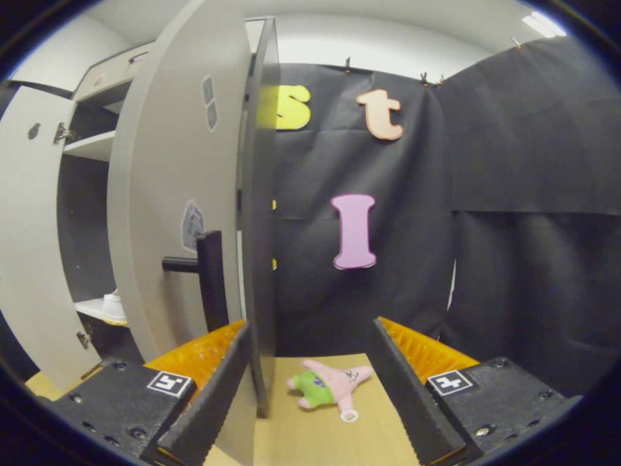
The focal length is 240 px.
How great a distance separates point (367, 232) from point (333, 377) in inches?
23.82

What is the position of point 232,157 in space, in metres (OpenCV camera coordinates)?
(-0.106, -0.117, 0.301)

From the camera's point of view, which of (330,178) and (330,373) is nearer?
(330,373)

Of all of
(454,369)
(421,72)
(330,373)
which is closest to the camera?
(454,369)

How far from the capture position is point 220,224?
0.898ft

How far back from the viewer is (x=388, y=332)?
124 millimetres

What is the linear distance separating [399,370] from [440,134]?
42.62 inches

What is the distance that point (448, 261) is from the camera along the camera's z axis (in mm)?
902

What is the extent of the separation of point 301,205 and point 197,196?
712 millimetres

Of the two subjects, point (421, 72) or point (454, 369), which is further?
point (421, 72)

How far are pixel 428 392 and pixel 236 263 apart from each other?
1.049ft

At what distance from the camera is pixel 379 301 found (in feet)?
3.06

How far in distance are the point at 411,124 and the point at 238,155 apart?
0.85m

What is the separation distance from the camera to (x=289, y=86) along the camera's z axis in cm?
85.2

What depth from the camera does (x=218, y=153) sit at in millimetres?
248

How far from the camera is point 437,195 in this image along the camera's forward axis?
0.88m

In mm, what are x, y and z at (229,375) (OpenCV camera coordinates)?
(-41, 82, 96)

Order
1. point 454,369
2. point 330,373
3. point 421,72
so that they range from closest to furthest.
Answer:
point 454,369, point 330,373, point 421,72

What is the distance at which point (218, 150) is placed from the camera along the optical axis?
9.57 inches

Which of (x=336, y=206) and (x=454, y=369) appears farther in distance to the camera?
(x=336, y=206)

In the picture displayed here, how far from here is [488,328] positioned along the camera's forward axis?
667 mm

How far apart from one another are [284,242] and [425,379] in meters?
0.86

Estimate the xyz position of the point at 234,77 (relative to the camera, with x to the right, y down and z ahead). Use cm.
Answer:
(-10.3, -24.1, 24.8)
